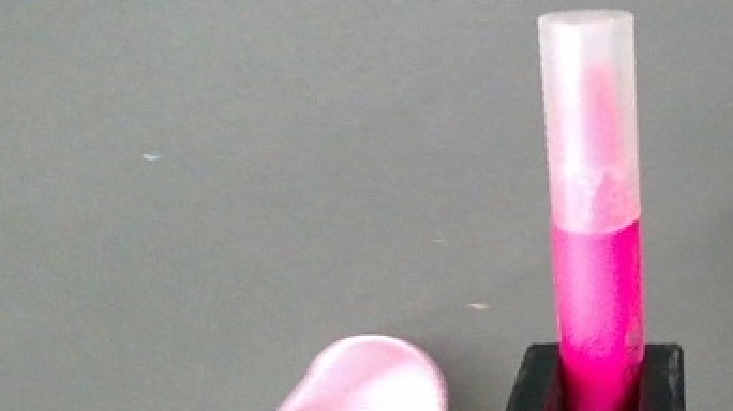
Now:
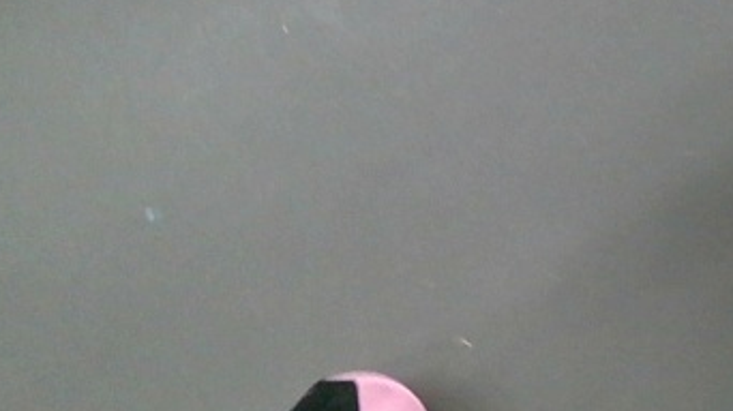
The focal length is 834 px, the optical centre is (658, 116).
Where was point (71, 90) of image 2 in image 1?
[66, 23]
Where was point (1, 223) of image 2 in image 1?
[5, 161]
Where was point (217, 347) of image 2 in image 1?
[222, 298]
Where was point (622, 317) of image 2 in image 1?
[652, 287]
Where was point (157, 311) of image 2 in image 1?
[161, 257]
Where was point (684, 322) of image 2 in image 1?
[723, 295]
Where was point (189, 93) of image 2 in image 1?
[184, 27]
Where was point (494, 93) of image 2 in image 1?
[508, 31]
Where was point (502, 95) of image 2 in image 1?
[517, 34]
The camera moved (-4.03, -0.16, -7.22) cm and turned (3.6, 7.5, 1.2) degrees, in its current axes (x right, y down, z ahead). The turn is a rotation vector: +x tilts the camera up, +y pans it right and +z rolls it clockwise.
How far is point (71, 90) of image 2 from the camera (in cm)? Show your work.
Match in image 1: (66, 23)
Lens distortion: too large to triangulate
Depth by eye ≈ 48.0 cm
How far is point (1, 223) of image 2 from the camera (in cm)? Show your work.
Match in image 1: (5, 161)
Lens distortion: too large to triangulate
Depth by eye ≈ 48.3 cm
